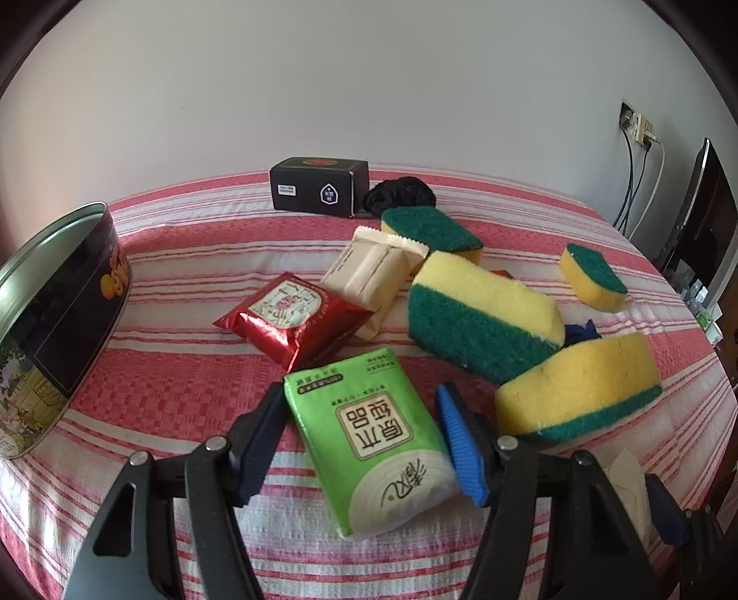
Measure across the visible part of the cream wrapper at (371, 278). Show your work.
Actual size: about 4.2 cm
Edge pixels: (337, 257), (397, 294)
Apparent size = sqrt((397 - 337)^2 + (294 - 257)^2) = 70 px
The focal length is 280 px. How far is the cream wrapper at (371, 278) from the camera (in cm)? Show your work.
Distance = focal length * actual size / apparent size = 280 * 4.2 / 70 = 16.8 cm
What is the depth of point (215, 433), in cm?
10.9
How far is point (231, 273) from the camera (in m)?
0.192
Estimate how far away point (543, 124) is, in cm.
35.5
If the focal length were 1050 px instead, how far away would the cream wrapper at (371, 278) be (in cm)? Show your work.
Distance = focal length * actual size / apparent size = 1050 * 4.2 / 70 = 63.0 cm
